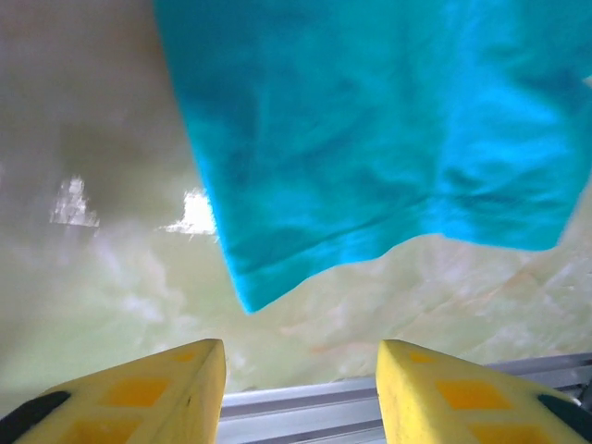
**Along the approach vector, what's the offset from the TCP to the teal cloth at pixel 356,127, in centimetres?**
6

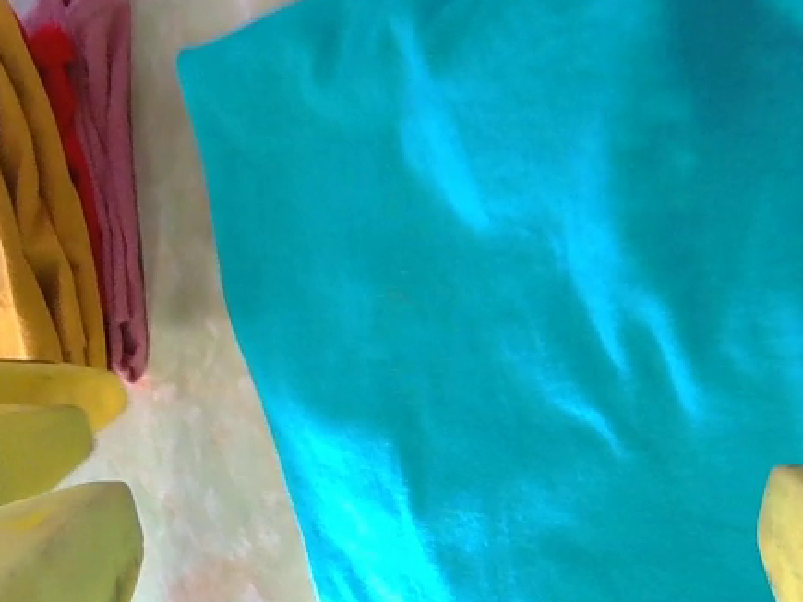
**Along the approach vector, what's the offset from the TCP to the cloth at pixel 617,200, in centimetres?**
6

